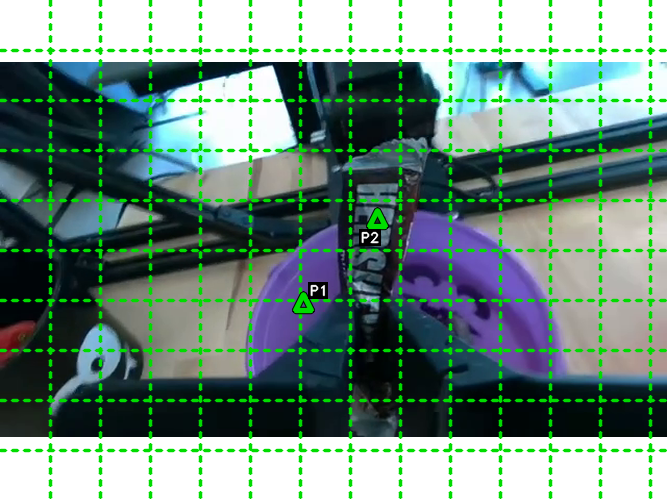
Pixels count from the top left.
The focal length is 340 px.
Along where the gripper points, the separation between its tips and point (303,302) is 0.09 meters.
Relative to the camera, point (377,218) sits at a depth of 0.09 meters.
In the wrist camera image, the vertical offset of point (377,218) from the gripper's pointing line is 0.03 meters up.
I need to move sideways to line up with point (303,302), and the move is 0.03 meters to the left.
